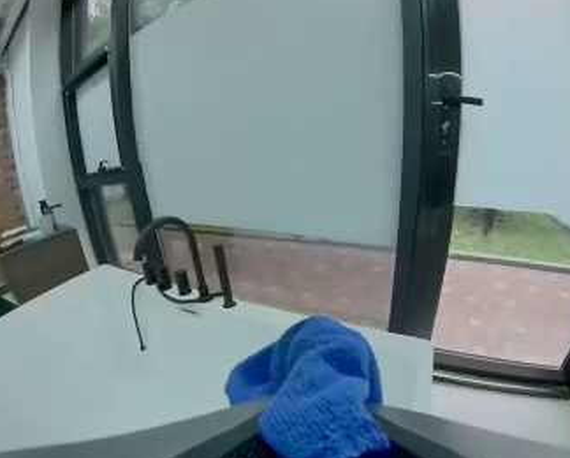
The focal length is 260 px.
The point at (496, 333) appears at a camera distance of 0.85 m.
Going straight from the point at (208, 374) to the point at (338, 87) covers 1.11 m.
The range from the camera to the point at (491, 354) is 0.88 m.
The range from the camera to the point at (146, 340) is 0.98 m.
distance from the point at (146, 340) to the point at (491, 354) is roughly 1.51 m
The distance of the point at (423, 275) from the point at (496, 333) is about 0.45 m.
